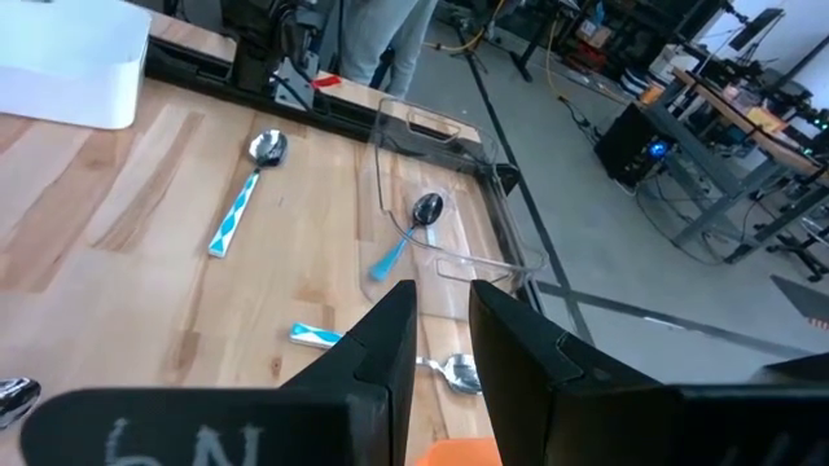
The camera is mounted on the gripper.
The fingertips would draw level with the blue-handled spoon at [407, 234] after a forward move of 38.4 centimeters.
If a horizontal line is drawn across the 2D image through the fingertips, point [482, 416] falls below it.
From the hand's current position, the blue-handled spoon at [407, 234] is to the left.
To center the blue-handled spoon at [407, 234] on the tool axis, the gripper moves 1.7 centimeters to the left and 13.2 centimeters down.
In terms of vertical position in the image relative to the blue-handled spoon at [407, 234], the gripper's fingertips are further down.
